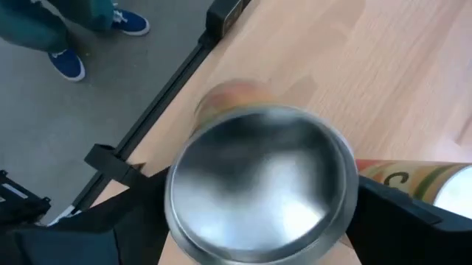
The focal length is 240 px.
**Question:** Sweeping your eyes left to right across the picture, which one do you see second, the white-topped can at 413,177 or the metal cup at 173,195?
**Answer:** the white-topped can

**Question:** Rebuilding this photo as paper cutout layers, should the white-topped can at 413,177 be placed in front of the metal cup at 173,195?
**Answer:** no

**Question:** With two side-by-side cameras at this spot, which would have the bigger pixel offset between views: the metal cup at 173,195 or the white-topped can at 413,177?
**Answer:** the metal cup

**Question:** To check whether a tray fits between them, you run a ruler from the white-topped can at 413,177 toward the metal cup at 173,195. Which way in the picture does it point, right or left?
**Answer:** left

